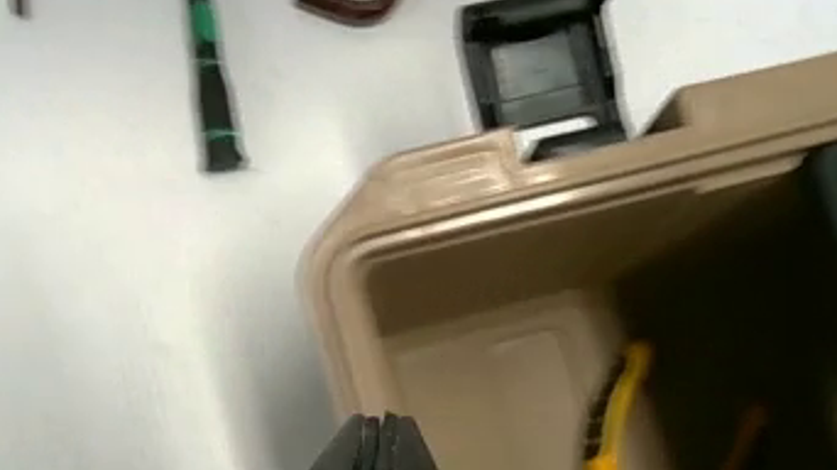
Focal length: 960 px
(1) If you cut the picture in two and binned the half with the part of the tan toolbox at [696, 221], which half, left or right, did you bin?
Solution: right
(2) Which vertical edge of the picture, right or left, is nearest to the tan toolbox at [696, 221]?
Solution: right
